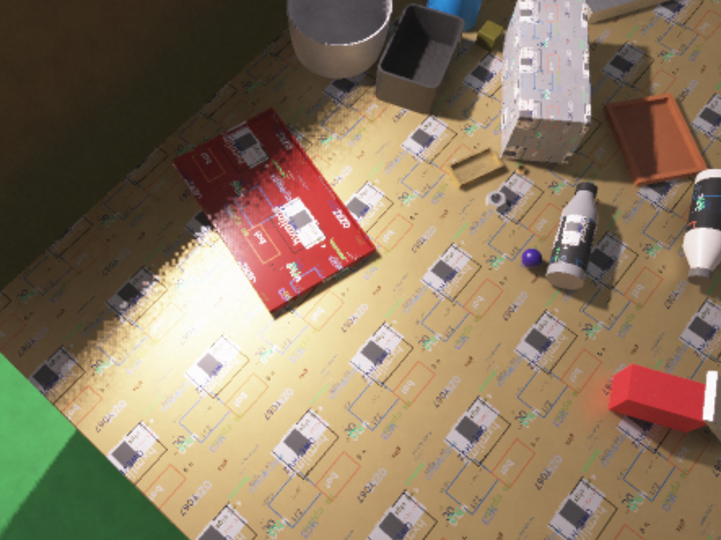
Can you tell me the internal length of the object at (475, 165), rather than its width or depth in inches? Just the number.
3

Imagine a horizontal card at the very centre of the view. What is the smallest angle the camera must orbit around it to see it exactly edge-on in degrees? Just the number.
67

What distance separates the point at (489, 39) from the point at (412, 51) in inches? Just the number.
5

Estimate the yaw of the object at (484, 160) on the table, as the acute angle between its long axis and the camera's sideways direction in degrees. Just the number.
28

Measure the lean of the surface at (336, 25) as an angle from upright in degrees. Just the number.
90

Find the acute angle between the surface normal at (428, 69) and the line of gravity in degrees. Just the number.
0

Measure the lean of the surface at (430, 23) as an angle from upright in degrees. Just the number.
0

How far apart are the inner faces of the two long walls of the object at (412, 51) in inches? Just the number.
4

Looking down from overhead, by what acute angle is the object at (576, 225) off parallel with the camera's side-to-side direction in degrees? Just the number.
72

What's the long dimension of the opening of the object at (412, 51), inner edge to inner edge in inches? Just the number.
5

